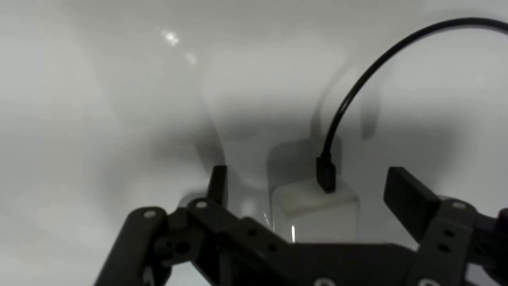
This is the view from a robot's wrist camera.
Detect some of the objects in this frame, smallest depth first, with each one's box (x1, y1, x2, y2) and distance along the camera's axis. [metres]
- white plastic charger: [271, 178, 360, 242]; 0.151 m
- black cable: [316, 17, 508, 192]; 0.157 m

